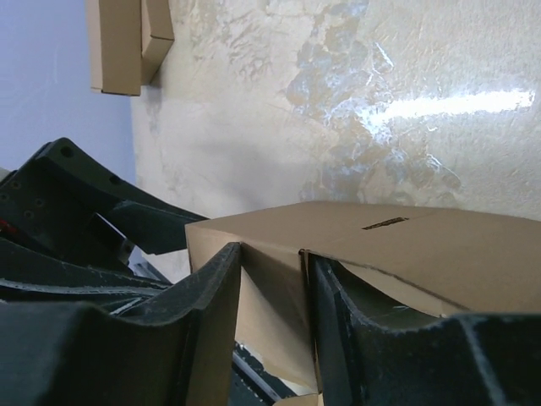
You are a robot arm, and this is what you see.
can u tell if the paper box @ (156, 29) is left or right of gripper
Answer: left
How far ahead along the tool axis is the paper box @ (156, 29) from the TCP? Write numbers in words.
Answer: thirty-seven centimetres
